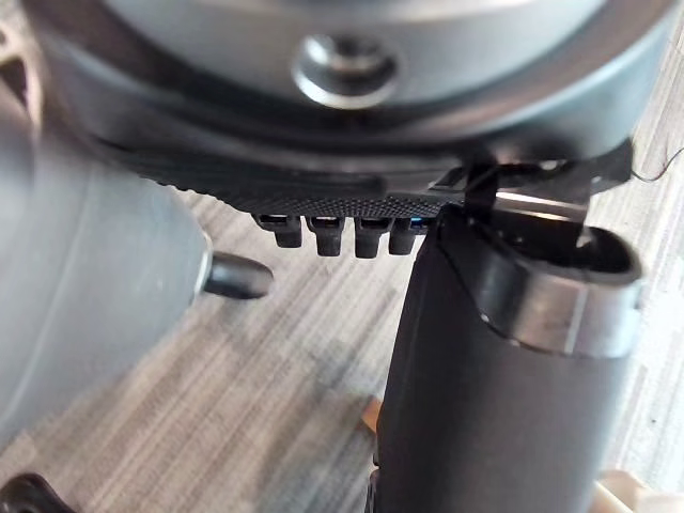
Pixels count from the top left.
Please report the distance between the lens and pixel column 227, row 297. Roughly 20.8 in from the viewpoint.
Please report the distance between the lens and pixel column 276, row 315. Roughly 21.5 in from the viewpoint.
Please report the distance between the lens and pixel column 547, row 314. Roughly 1.6 in from the viewpoint.
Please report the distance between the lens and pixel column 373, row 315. Roughly 23.4 in from the viewpoint.
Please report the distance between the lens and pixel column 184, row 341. Roughly 19.9 in from the viewpoint.
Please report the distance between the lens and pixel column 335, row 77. Roughly 1.8 in from the viewpoint.
